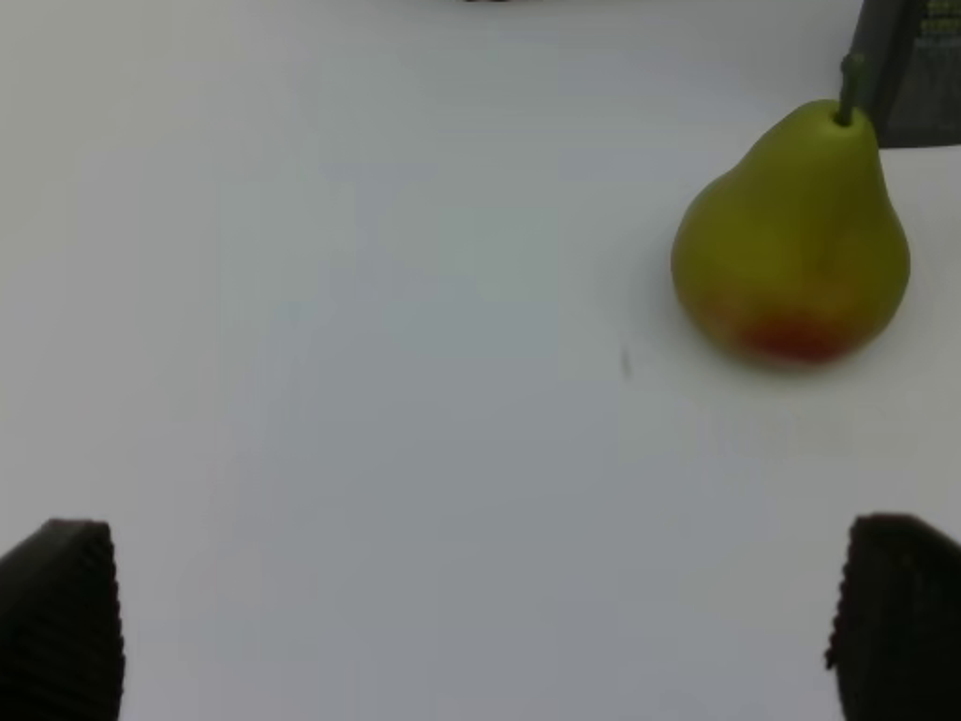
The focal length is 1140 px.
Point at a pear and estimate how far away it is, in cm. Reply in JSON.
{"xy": [789, 253], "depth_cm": 32.9}
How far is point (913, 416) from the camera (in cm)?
35.6
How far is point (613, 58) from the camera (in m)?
0.462
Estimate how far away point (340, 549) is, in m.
0.336
